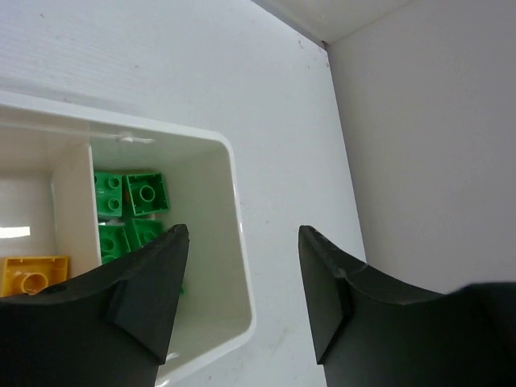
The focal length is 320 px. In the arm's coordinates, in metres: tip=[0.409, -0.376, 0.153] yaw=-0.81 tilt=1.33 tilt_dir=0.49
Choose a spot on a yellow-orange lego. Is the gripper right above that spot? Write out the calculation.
Yellow-orange lego: at (26, 274)
Spot straight below the gripper: (110, 259)
Error right in the image: about -0.059 m
Error up in the image: about -0.017 m
Image right, in the arm's axes = (cos(yaw), sin(yaw)) = (cos(-0.81), sin(-0.81)) = (0.689, -0.724)
Image up, in the arm's axes = (-sin(yaw), cos(yaw)) = (0.724, 0.689)
Move = error right * image right + error up * image up = -0.059 * (0.689, -0.724) + (-0.017) * (0.724, 0.689) = (-0.053, 0.031) m
Goal = tip + move = (0.409, -0.376) + (-0.053, 0.031) = (0.356, -0.345) m
Distance to move = sqrt((-0.053)^2 + 0.031^2) = 0.061 m
Lined up (within 0.02 m)? 0.061 >= 0.02, so no
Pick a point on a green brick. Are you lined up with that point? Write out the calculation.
Green brick: at (108, 183)
Spot straight below the gripper: (110, 259)
Error right in the image: about -0.022 m
Error up in the image: about 0.048 m
Image right, in the arm's axes = (cos(yaw), sin(yaw)) = (cos(-0.81), sin(-0.81)) = (0.689, -0.724)
Image up, in the arm's axes = (-sin(yaw), cos(yaw)) = (0.724, 0.689)
Move = error right * image right + error up * image up = -0.022 * (0.689, -0.724) + 0.048 * (0.724, 0.689) = (0.020, 0.049) m
Goal = tip + move = (0.409, -0.376) + (0.020, 0.049) = (0.429, -0.327) m
Distance to move = sqrt(0.020^2 + 0.049^2) = 0.053 m
Lined up (within 0.02 m)? 0.053 >= 0.02, so no
